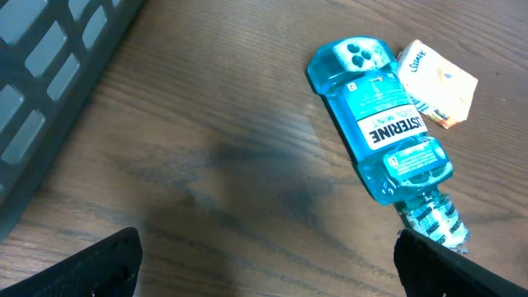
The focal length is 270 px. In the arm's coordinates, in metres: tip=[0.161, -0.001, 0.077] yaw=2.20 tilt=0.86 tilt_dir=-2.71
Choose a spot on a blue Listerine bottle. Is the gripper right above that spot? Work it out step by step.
Blue Listerine bottle: at (404, 163)
Going straight down, the gripper lands at: (233, 249)
Error right in the image ≈ 0.114 m
Error up in the image ≈ 0.057 m
Image right, in the arm's axes = (cos(yaw), sin(yaw)) = (cos(2.20), sin(2.20)) = (-0.589, 0.808)
Image up, in the arm's axes = (-sin(yaw), cos(yaw)) = (-0.808, -0.589)
Move = error right × image right + error up × image up = 0.114 × (-0.589, 0.808) + 0.057 × (-0.808, -0.589) = (-0.113, 0.059) m
Goal = tip + move = (0.161, -0.001) + (-0.113, 0.059) = (0.048, 0.058) m
Length of the move = √((-0.113)² + 0.059²) = 0.127 m
Lined up (within 0.02 m)? 0.127 ≥ 0.02, so no
